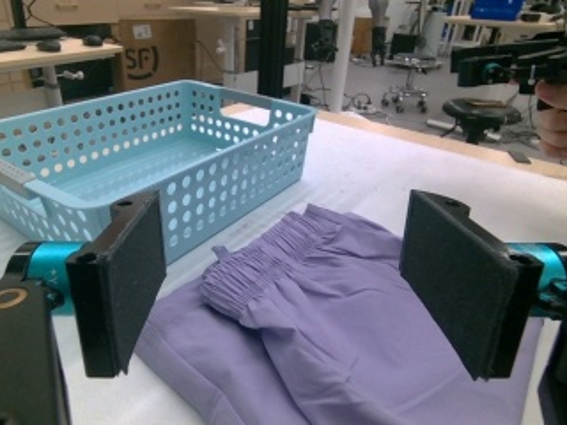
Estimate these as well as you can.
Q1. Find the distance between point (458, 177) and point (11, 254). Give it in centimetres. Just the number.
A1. 49.9

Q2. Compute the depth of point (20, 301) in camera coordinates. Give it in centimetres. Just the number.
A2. 6.0

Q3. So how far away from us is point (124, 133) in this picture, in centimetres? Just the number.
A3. 45.2

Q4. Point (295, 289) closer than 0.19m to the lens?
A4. Nope.

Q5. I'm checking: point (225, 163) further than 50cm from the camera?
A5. Nope.

